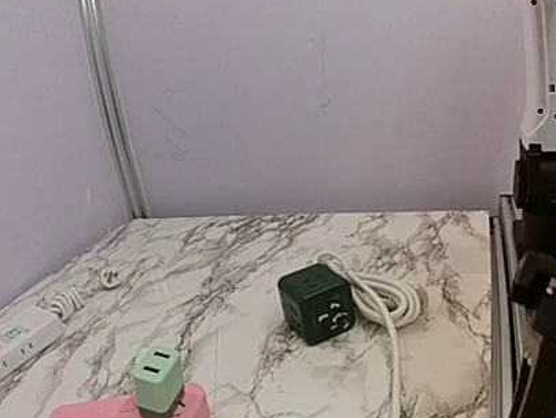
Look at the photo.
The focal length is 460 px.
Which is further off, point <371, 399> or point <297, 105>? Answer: point <297, 105>
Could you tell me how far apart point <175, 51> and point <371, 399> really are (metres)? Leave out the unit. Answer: 0.709
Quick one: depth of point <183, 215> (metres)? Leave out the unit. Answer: 0.961
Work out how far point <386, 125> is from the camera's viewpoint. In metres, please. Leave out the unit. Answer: 0.731
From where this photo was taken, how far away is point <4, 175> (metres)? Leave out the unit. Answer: 0.694
